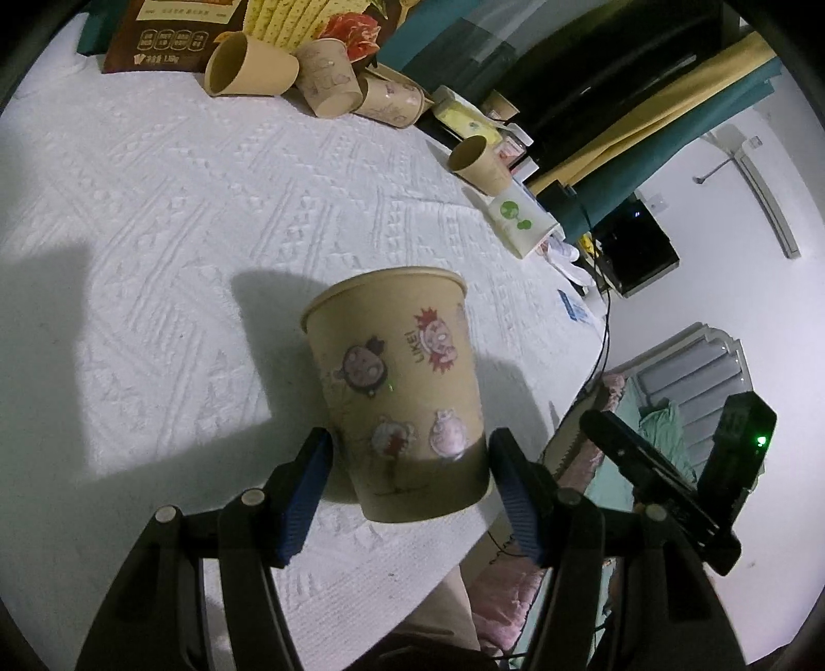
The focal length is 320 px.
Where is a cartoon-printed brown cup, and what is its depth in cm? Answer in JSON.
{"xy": [388, 334], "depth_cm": 10.2}
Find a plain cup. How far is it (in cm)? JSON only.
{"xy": [474, 161], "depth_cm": 39.5}
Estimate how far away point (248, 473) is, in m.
0.106
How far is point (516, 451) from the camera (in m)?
0.095
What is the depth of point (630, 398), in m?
1.654
